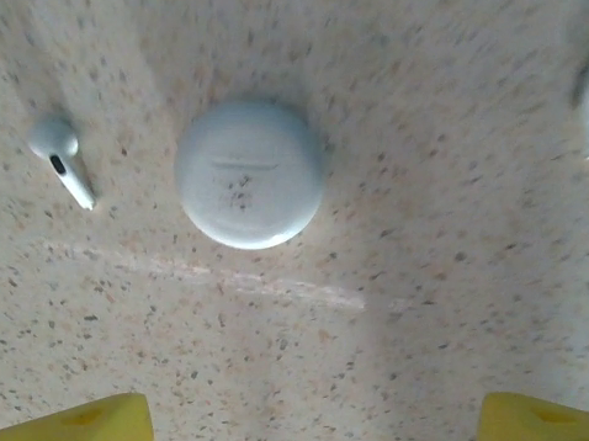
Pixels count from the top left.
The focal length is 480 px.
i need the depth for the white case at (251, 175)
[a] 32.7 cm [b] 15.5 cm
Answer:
b
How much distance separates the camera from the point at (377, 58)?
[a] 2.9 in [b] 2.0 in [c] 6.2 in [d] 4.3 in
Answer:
c
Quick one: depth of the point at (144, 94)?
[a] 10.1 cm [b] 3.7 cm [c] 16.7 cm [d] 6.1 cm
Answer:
c
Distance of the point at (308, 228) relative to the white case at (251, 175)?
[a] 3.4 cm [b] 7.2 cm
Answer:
a
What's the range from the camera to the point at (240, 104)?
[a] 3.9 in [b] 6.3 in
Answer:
b
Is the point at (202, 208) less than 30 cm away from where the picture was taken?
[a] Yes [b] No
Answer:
a
